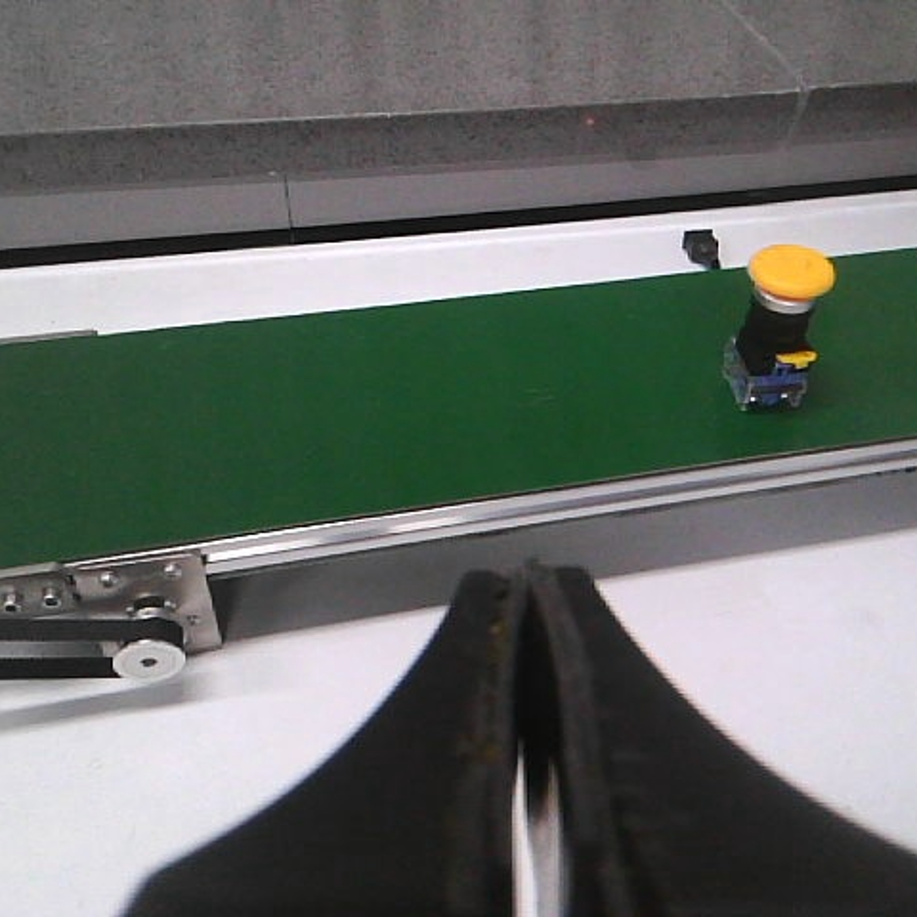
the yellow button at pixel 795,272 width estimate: 3.6 centimetres
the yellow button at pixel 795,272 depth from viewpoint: 41.8 centimetres
